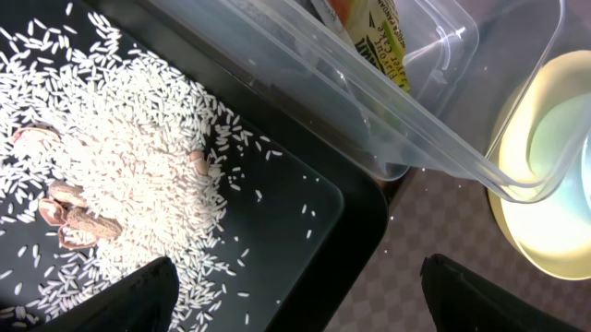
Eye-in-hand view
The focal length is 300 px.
Prompt: how far do I still have to push forward to be even with the black tray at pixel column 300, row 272
Response: 8.1 centimetres

